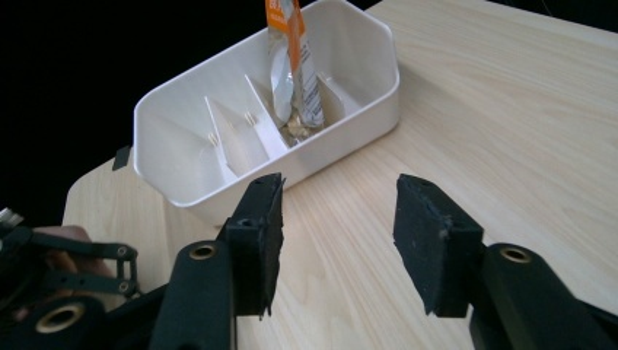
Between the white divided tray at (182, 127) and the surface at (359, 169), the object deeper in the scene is the white divided tray at (182, 127).
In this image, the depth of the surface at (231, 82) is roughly 35 centimetres.
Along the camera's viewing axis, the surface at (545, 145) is 24 centimetres out.
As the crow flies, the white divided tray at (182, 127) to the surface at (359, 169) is 21 centimetres.
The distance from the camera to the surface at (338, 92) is 38 centimetres.
